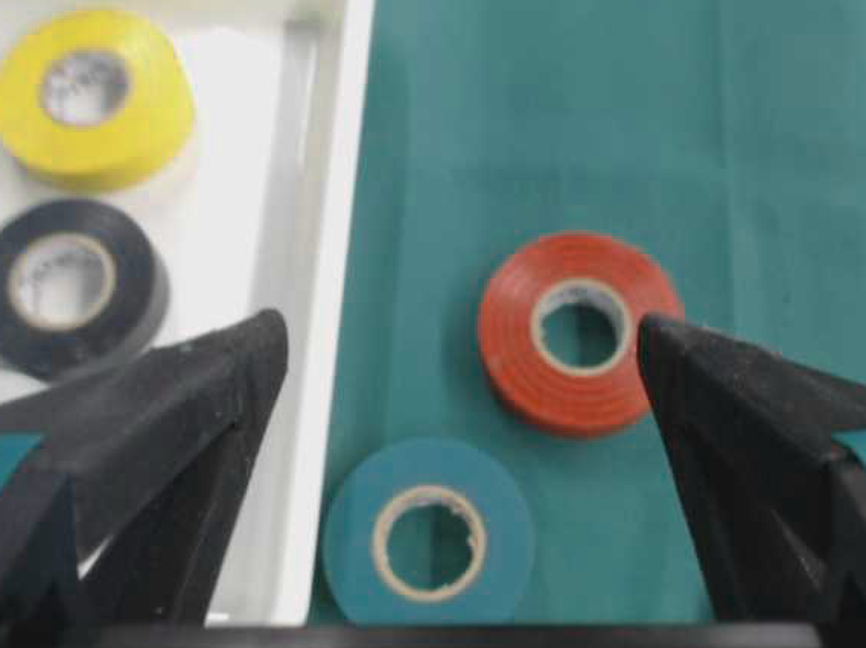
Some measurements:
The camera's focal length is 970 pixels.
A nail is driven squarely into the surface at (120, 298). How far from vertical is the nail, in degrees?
5°.

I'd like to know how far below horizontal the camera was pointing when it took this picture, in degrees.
72°.

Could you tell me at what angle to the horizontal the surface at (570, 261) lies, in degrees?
1°.

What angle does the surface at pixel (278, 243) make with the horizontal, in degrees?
2°.

